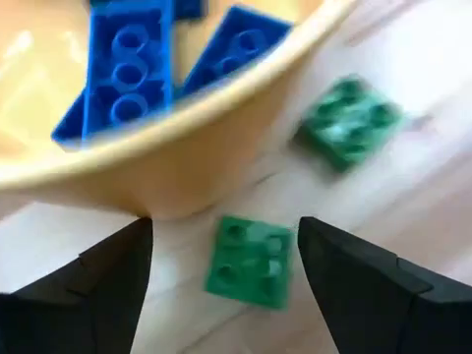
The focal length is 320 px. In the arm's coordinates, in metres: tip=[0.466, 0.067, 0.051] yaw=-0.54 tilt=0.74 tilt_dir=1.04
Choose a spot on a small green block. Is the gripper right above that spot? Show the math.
Small green block: pixel (249, 273)
Where the gripper would land: (220, 246)
Gap right in the image ~ 0.011 m
Gap up in the image ~ -0.011 m
Image right, in the arm's axes = (cos(yaw), sin(yaw)) = (cos(-0.54), sin(-0.54)) = (0.858, -0.514)
Image up, in the arm's axes = (-sin(yaw), cos(yaw)) = (0.514, 0.858)
Move = gap right * image right + gap up * image up = 0.011 * (0.858, -0.514) + (-0.011) * (0.514, 0.858) = (0.004, -0.015) m
Target = tip + move = (0.466, 0.067) + (0.004, -0.015) = (0.470, 0.052) m
Length of the move = sqrt(0.004**2 + (-0.015)**2) = 0.016 m
Lined up (within 0.02 m)? 0.016 < 0.02, so yes
